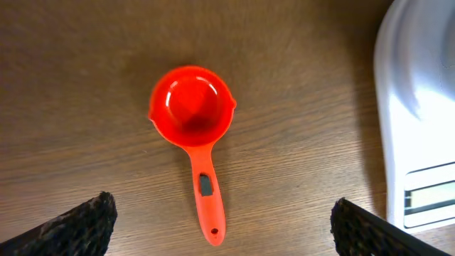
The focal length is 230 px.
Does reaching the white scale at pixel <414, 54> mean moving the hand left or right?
Right.
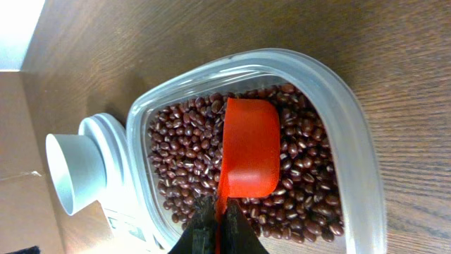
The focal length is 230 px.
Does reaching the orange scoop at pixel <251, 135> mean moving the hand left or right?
Right.
